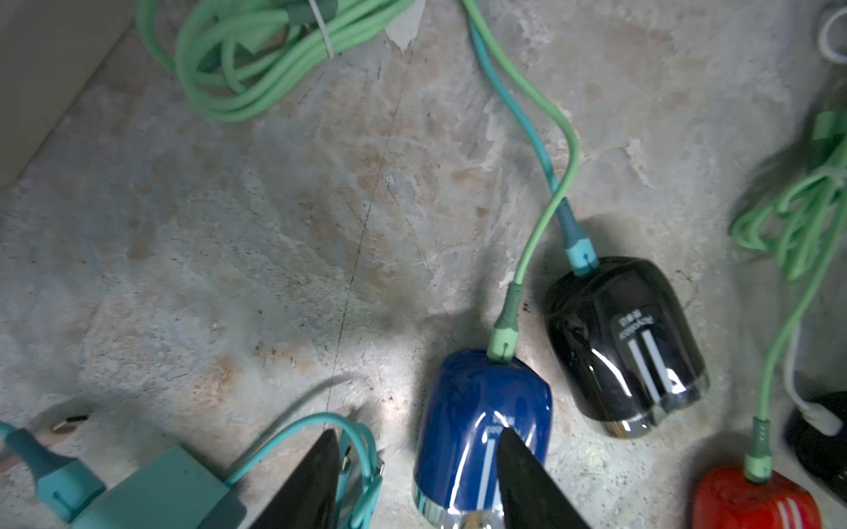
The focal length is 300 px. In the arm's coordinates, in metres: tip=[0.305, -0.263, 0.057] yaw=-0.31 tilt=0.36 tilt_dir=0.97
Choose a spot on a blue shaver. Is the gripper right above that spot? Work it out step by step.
Blue shaver: pixel (477, 411)
Spot straight below the gripper: (407, 365)
Offset right in the image ~ 0.028 m
Offset up in the image ~ -0.009 m
Image right, in the arm's axes = (cos(yaw), sin(yaw)) = (cos(-0.31), sin(-0.31)) = (0.952, -0.305)
Image up, in the arm's axes = (-sin(yaw), cos(yaw)) = (0.305, 0.952)
Move = offset right * image right + offset up * image up = 0.028 * (0.952, -0.305) + (-0.009) * (0.305, 0.952) = (0.024, -0.017) m
Target = tip + move = (0.305, -0.263) + (0.024, -0.017) = (0.329, -0.280) m
Length of the move = sqrt(0.024**2 + (-0.017)**2) = 0.029 m
Lined up (within 0.02 m)? 0.029 >= 0.02, so no
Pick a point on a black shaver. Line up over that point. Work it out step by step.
Black shaver: pixel (618, 339)
Spot straight below the gripper: (407, 365)
Offset right in the image ~ 0.088 m
Offset up in the image ~ 0.019 m
Image right, in the arm's axes = (cos(yaw), sin(yaw)) = (cos(-0.31), sin(-0.31)) = (0.952, -0.305)
Image up, in the arm's axes = (-sin(yaw), cos(yaw)) = (0.305, 0.952)
Move = offset right * image right + offset up * image up = 0.088 * (0.952, -0.305) + 0.019 * (0.305, 0.952) = (0.090, -0.009) m
Target = tip + move = (0.305, -0.263) + (0.090, -0.009) = (0.395, -0.272) m
Length of the move = sqrt(0.090**2 + (-0.009)**2) = 0.090 m
Lined up to begin with (within 0.02 m)? 0.090 >= 0.02, so no
